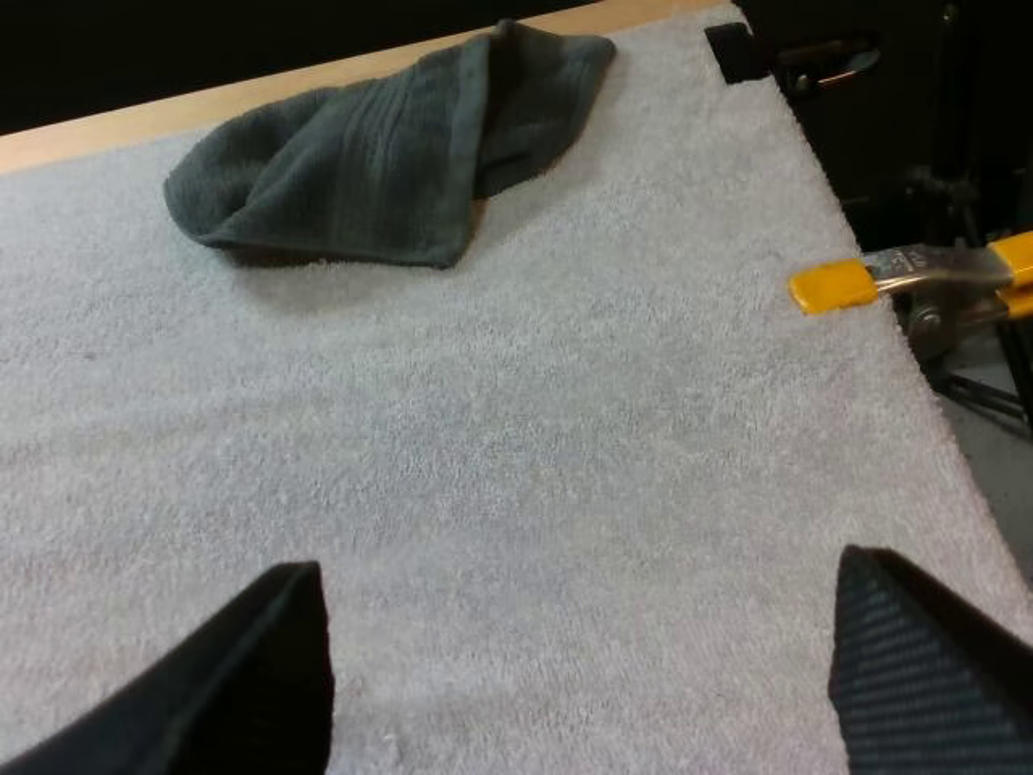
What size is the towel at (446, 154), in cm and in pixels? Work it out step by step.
Physical size ~ 24.6 cm
Opposite edges: (199, 241), (592, 103)
Size in the image = sqrt((592 - 199)**2 + (241 - 103)**2) = 417 px
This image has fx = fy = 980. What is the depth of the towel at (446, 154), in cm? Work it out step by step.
Distance from the camera = focal length * physical size / size in the image = 980 * 24.6 / 417 = 57.8 cm
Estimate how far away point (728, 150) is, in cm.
55.4
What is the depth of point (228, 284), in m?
0.550
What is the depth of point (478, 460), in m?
0.430
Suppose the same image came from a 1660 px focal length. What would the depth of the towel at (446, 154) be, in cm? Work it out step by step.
Distance from the camera = focal length * physical size / size in the image = 1660 * 24.6 / 417 = 97.9 cm
